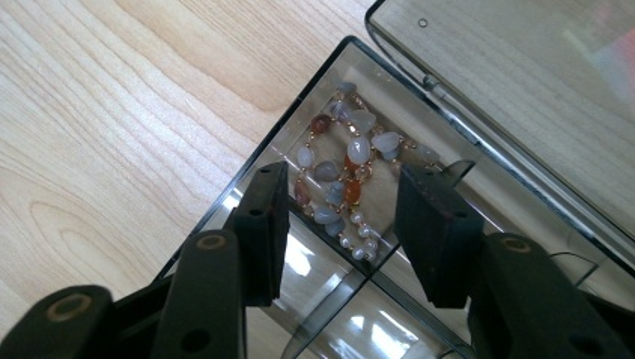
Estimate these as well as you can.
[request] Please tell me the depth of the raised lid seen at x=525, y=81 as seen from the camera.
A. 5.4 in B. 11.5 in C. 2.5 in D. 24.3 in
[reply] A.
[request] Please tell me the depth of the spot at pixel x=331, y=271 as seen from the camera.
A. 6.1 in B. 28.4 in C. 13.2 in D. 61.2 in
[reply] A.
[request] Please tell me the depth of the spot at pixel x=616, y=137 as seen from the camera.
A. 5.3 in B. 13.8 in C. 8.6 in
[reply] A.
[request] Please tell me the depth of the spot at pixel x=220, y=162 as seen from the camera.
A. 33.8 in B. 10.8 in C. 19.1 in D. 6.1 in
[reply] D.
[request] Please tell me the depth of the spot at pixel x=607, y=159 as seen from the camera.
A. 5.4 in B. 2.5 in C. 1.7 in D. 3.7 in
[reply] A.
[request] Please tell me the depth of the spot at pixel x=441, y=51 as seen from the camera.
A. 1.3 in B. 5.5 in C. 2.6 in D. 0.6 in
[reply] B.
